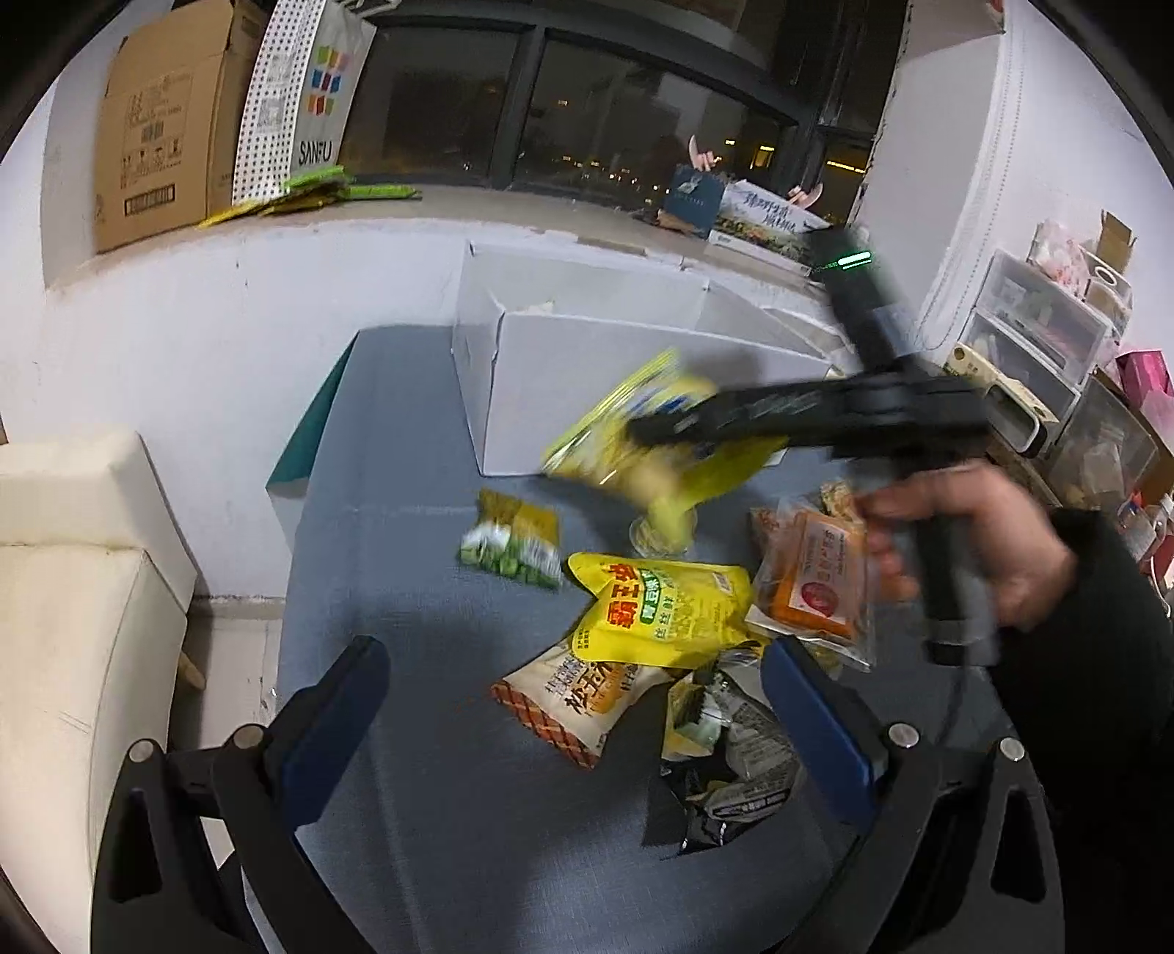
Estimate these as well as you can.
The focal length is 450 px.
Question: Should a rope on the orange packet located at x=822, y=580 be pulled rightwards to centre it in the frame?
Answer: No.

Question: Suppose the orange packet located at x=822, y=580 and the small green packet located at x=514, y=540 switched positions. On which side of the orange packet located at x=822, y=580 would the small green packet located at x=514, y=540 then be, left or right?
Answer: Right.

